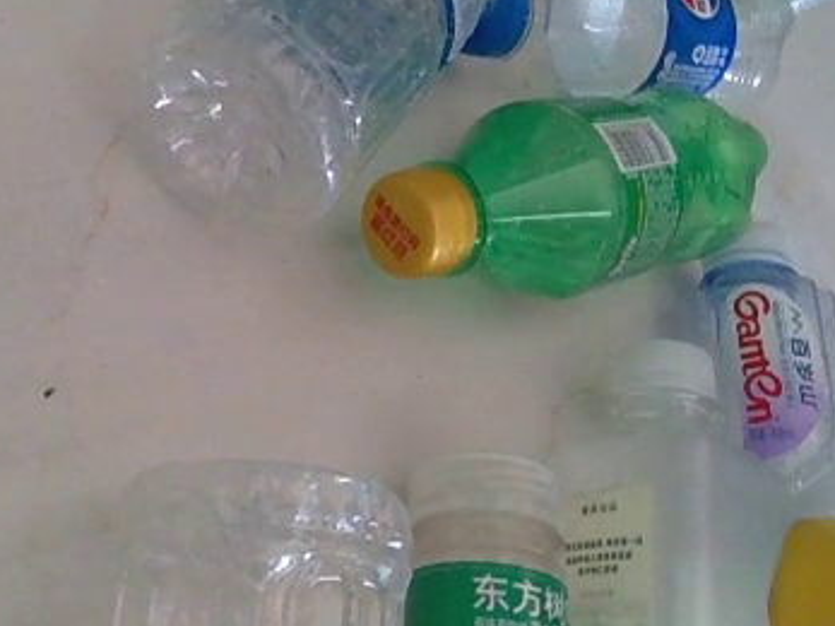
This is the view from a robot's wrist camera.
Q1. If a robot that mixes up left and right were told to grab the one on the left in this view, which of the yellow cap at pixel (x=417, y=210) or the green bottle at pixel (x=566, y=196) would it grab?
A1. the green bottle

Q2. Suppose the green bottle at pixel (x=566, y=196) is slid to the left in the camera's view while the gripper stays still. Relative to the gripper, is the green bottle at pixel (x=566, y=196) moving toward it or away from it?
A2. toward it

